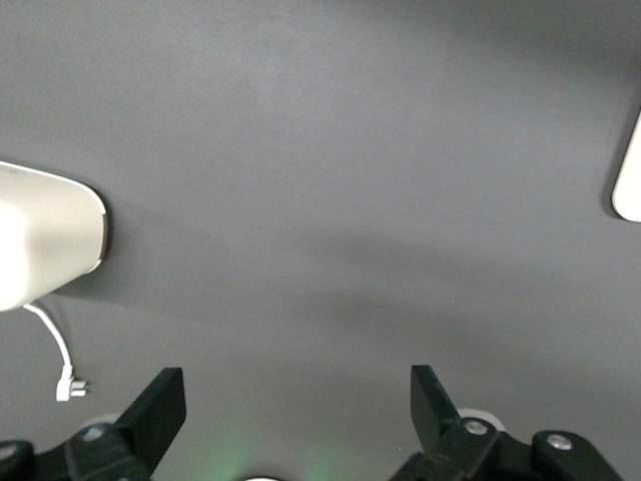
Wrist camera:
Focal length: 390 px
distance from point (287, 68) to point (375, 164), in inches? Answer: 6.6
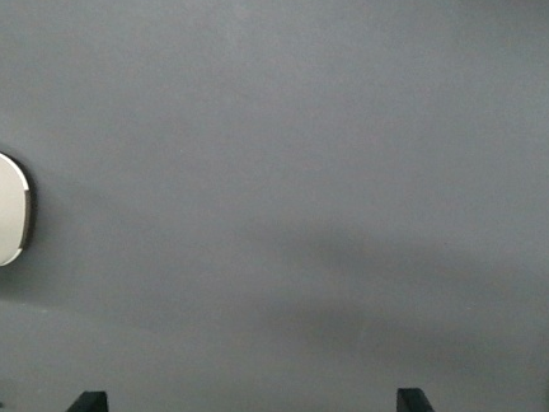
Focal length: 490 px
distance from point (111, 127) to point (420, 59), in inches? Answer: 13.2
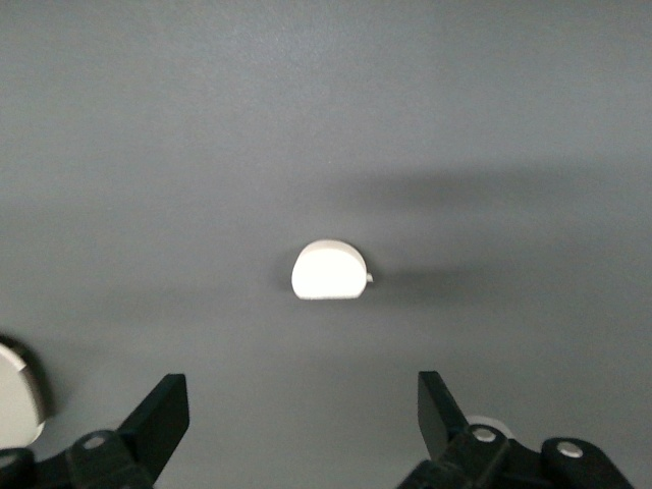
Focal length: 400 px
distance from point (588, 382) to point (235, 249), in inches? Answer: 14.3
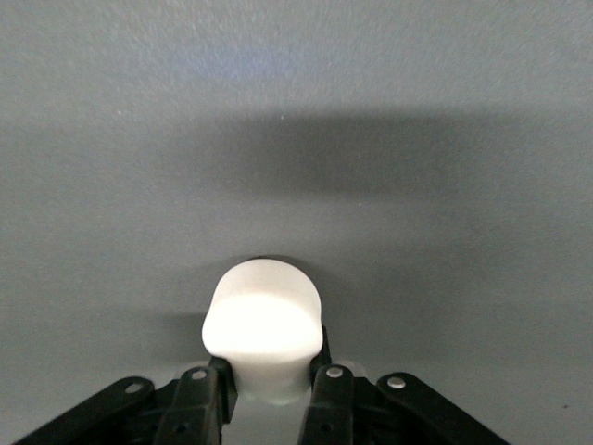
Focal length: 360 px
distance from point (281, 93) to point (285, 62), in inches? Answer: 0.4
